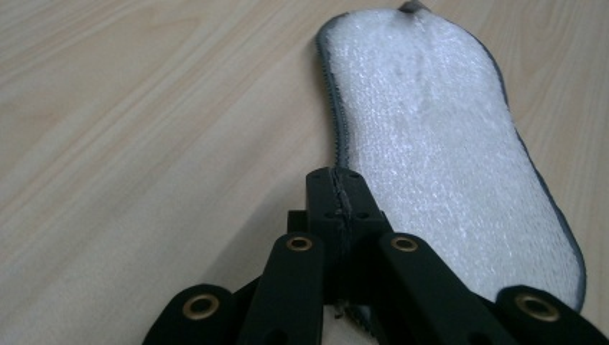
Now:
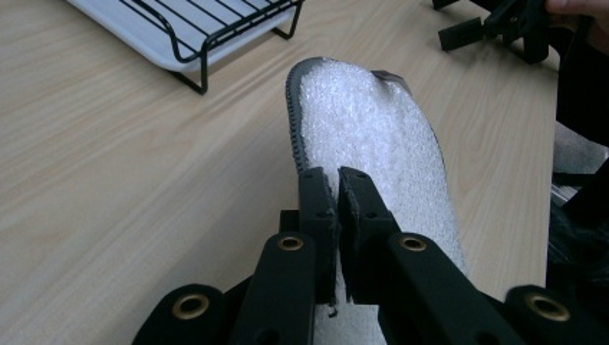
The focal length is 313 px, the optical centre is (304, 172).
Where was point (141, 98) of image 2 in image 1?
out of view
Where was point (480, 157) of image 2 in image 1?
[548, 36]
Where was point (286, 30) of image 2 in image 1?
out of view
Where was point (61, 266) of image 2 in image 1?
[59, 148]
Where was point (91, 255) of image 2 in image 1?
[92, 136]
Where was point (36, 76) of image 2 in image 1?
out of view
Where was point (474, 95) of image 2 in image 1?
out of view
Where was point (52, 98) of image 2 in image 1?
out of view
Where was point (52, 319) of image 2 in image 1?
[56, 201]
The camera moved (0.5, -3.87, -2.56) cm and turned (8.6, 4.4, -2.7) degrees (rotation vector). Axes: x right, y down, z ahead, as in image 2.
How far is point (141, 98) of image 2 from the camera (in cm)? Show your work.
Same point in image 1: out of view, so can't triangulate
Depth by eye ≈ 20.1 cm
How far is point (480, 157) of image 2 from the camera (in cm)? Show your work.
Same point in image 1: (548, 36)
Lens distortion: small
With the camera's turn undone = (548, 36) rotated by (-8.6, -4.4, 2.7) degrees = (506, 104)
Parallax in y = 104 - 157 = -53 px
Pixels from centre = 104 - 172 = -68 px
Depth = (focal length × move down - pixels from centre × move ahead) / parallax = (313 × (-3.87) - (-68) × (-2.56)) / (-53) = (-1211.31 - 174.08) / (-53) = -1385.39 / (-53) = 26.1 cm
